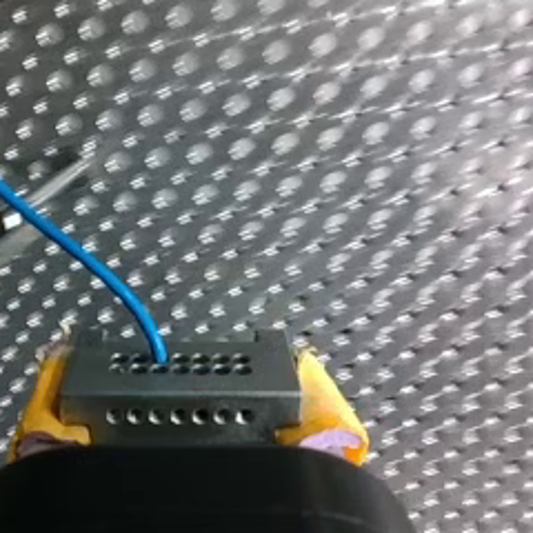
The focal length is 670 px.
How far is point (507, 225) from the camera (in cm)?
30.5
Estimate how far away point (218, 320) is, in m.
0.34
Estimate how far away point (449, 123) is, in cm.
29.2
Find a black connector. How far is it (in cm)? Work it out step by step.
Location: (180, 385)
Opposite edges: (59, 386), (298, 389)
Apparent span = sqrt((298 - 59)**2 + (389 - 386)**2) = 239 px
Real span ~ 4.4 cm
Depth = focal length * real span / apparent span = 670 * 4.4 / 239 = 12.3 cm
